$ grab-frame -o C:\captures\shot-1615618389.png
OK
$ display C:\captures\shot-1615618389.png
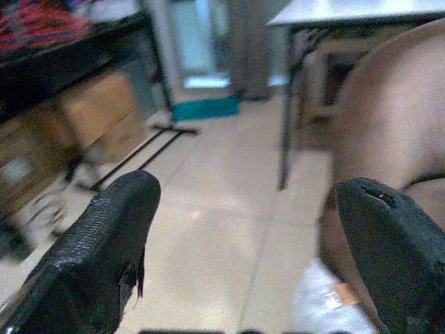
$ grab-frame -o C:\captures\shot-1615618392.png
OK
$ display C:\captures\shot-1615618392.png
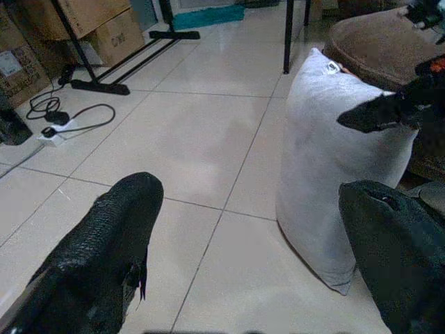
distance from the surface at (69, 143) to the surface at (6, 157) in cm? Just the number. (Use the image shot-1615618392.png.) 23.8
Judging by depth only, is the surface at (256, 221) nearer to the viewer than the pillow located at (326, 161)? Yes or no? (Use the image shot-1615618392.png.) No.
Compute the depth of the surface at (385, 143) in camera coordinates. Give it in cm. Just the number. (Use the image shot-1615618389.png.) 57.6
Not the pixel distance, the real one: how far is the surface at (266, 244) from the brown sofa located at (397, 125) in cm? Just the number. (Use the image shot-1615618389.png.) 62.3
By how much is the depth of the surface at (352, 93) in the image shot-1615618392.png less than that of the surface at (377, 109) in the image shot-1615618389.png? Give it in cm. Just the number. 16.1
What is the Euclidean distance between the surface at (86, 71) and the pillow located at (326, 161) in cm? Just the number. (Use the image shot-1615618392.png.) 148.2
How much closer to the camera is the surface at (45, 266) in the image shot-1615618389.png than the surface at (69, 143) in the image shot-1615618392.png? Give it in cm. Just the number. 100.7
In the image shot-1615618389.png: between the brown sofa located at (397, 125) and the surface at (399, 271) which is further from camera brown sofa located at (397, 125)
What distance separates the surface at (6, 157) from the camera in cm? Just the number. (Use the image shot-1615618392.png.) 105.7
